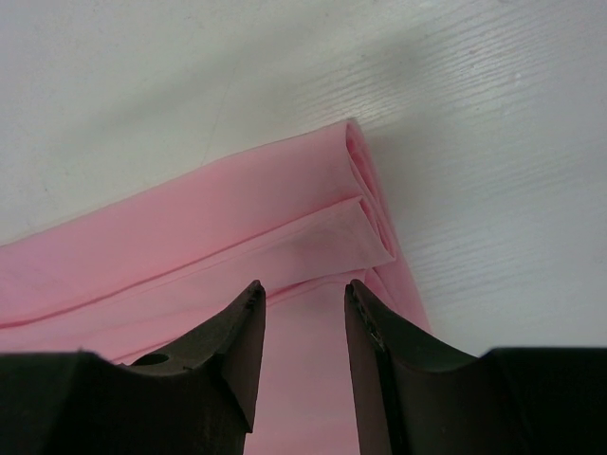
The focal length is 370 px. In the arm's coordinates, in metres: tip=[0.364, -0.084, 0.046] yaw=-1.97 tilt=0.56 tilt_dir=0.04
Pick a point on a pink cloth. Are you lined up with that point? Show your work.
Pink cloth: pixel (287, 213)
Going straight down, the gripper lands at: (330, 241)
Error right in the picture ≈ -0.024 m
Error up in the picture ≈ 0.013 m
Picture right, in the arm's axes = (cos(yaw), sin(yaw)) = (cos(-1.97), sin(-1.97)) = (-0.389, -0.921)
Picture up, in the arm's axes = (-sin(yaw), cos(yaw)) = (0.921, -0.389)
Move = error right · picture right + error up · picture up = -0.024 · (-0.389, -0.921) + 0.013 · (0.921, -0.389) = (0.021, 0.017) m
Goal = tip + move = (0.364, -0.084) + (0.021, 0.017) = (0.385, -0.067) m
Distance to move = √(0.021² + 0.017²) = 0.027 m
Lined up (within 0.02 m)? 0.027 ≥ 0.02, so no
